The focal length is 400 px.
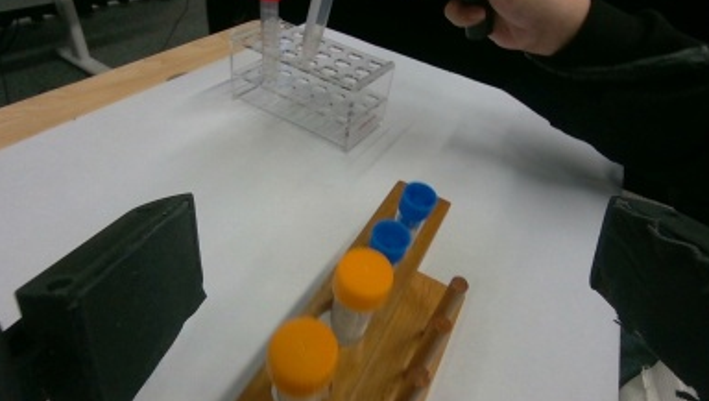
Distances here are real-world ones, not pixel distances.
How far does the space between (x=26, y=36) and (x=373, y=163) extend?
6.960 ft

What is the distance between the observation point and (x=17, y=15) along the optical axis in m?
1.80

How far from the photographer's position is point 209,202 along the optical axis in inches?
13.02

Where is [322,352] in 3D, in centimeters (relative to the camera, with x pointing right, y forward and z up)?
(-0.9, 11.8, -4.4)

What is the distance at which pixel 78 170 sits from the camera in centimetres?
33.6

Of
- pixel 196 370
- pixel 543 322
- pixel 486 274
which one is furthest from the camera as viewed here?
pixel 486 274

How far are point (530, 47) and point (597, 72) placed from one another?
0.192 feet

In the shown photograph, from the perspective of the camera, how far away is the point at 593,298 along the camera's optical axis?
311 mm

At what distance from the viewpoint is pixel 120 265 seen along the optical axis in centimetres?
6.4

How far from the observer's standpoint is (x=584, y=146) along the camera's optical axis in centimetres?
48.4

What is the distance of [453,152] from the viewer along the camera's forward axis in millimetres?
435

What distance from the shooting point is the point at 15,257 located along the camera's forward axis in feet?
0.88

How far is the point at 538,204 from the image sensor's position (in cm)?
38.9

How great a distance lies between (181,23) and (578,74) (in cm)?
226.6

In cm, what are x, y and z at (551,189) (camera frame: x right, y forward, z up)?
(20.2, 40.9, 1.1)

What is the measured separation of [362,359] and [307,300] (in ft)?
0.40

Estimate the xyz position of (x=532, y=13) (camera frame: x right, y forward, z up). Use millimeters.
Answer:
(141, 311, 147)

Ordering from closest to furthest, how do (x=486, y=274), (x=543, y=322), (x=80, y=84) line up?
(x=543, y=322), (x=486, y=274), (x=80, y=84)

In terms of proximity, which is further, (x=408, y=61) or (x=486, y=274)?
(x=408, y=61)

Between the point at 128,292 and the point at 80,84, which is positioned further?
the point at 80,84

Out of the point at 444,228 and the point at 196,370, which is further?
the point at 444,228

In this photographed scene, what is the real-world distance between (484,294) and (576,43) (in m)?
0.22

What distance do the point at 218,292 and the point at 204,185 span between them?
0.364 feet
